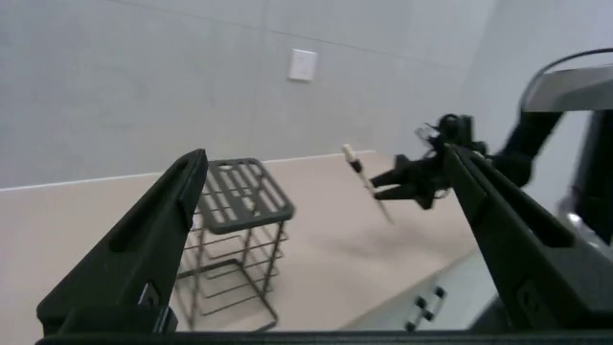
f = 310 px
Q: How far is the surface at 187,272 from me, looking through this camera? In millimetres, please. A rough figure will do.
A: 514
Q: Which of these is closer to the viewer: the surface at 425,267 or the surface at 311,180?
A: surface at 425,267
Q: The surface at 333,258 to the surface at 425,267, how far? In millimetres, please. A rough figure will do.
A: 221
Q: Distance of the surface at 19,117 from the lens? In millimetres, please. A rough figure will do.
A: 593
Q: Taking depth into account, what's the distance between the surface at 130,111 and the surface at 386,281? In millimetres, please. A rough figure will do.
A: 677
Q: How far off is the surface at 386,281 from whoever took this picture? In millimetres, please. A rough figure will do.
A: 625
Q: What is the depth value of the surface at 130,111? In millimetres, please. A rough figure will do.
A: 718
